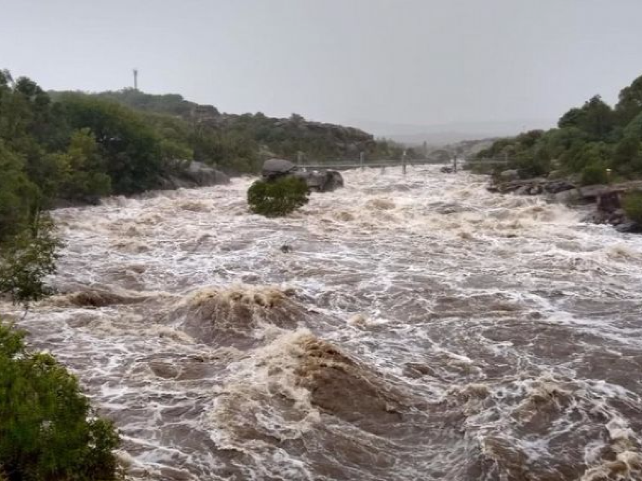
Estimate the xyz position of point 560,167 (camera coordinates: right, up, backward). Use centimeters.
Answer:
(1277, 388, -3359)

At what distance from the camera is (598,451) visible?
312 inches

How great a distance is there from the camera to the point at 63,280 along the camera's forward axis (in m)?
15.5

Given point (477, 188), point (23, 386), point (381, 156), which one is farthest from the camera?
point (381, 156)

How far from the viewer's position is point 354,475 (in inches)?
297

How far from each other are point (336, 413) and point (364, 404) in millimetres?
514

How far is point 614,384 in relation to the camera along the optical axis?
9898mm

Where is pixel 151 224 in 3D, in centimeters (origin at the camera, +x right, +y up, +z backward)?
(-670, 64, -2489)

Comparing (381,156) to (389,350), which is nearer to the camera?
(389,350)

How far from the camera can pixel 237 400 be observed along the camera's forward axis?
9.02 meters

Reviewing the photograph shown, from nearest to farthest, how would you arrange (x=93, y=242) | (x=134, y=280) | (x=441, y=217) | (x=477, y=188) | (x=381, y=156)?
(x=134, y=280), (x=93, y=242), (x=441, y=217), (x=477, y=188), (x=381, y=156)

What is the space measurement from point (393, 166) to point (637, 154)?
26068 millimetres

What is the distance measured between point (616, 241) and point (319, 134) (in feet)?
152

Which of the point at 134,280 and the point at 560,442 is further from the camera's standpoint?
the point at 134,280

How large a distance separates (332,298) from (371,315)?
143 centimetres

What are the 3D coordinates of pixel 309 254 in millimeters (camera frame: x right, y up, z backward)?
(-352, -438, -19547)

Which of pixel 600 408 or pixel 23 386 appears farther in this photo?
pixel 600 408

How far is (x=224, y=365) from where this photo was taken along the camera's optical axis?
1048 cm

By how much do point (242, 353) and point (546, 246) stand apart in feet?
42.4

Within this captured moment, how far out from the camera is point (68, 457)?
20.4 feet

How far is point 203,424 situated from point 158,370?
2083 mm

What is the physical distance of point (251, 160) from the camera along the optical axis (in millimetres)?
47219

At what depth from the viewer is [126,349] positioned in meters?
11.0
